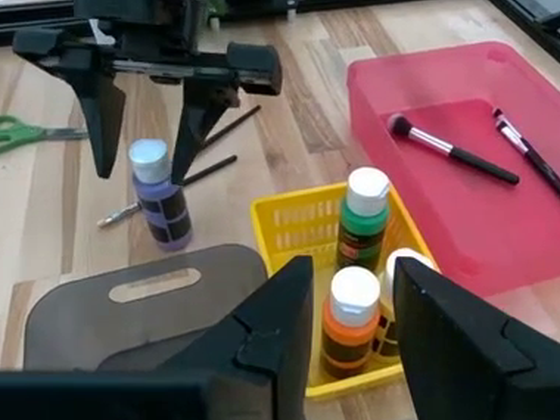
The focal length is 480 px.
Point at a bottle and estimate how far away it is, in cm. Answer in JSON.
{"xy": [159, 196], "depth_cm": 34.6}
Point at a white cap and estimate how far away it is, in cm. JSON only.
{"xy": [366, 198], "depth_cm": 31.3}
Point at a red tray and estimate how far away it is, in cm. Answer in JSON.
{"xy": [507, 238], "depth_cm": 42.0}
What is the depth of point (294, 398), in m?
0.075
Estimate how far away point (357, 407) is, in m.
0.319
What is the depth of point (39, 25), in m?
0.621
